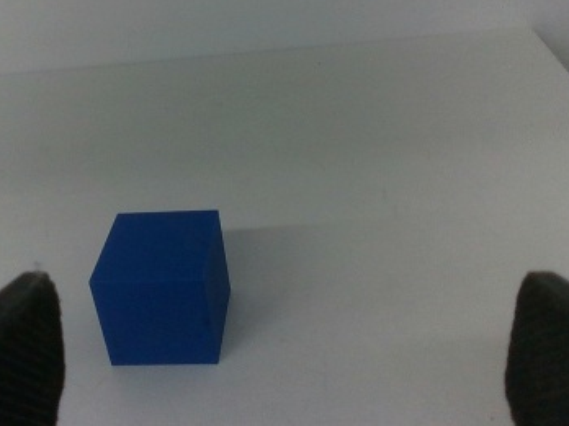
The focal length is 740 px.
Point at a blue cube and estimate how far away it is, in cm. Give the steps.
Position in the image: (161, 271)
Endpoints: (158, 213), (161, 363)
Size in pixels = sqrt((161 - 158)^2 + (363 - 213)^2) = 150 px
True size ≈ 6.7 cm
Depth = focal length * true size / size in pixels = 740 * 6.7 / 150 = 33.1 cm
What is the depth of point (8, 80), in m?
0.649
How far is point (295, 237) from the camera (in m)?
0.408
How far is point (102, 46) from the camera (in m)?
0.640
